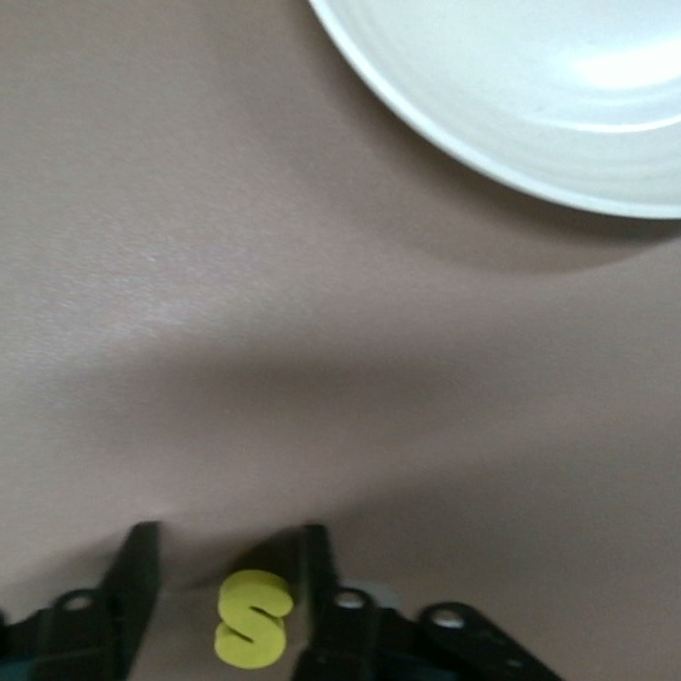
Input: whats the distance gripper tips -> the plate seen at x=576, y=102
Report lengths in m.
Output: The gap is 0.165 m.
